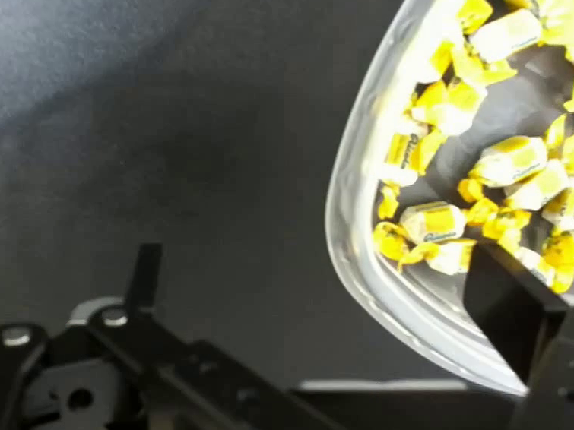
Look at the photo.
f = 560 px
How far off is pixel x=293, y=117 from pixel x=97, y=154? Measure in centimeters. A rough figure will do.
about 8 cm

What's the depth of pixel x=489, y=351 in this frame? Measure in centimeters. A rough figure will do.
about 24 cm

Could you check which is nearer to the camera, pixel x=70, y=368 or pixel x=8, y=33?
pixel x=70, y=368

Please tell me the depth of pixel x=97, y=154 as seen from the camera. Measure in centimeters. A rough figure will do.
about 21 cm

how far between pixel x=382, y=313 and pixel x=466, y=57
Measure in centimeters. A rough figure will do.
about 10 cm

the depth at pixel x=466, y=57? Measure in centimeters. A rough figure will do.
about 23 cm

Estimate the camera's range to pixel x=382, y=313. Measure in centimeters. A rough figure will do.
about 22 cm

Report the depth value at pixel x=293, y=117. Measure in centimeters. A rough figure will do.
about 23 cm

